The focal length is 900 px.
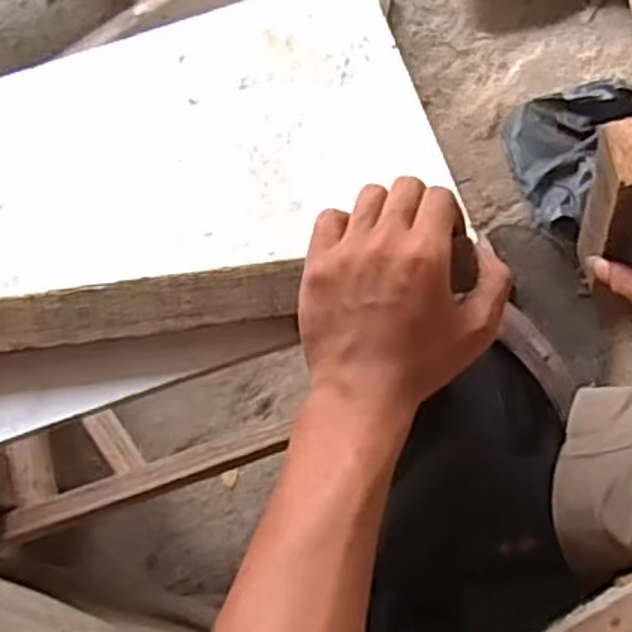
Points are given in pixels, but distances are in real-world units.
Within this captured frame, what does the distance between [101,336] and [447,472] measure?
291 mm

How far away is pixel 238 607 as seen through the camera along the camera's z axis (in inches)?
15.85

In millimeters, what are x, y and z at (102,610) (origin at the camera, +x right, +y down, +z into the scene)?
(-121, 164, 556)

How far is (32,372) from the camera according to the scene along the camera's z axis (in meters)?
0.511

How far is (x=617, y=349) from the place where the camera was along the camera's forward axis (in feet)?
2.479

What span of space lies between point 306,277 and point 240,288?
3.8 cm

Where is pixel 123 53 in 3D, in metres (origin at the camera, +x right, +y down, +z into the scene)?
(-0.123, -0.170, 0.569)

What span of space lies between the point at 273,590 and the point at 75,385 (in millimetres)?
179

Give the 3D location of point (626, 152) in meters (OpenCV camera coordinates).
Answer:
(0.143, -0.075, 0.399)

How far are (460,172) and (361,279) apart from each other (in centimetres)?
38.4

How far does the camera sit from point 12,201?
1.812ft

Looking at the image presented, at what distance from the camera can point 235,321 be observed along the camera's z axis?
50.2 cm

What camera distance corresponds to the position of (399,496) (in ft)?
2.223

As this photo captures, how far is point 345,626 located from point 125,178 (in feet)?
0.953

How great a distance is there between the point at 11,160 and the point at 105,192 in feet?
0.208

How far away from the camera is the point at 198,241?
0.535 meters

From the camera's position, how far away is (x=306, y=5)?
22.23 inches

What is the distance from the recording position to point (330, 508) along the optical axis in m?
0.422
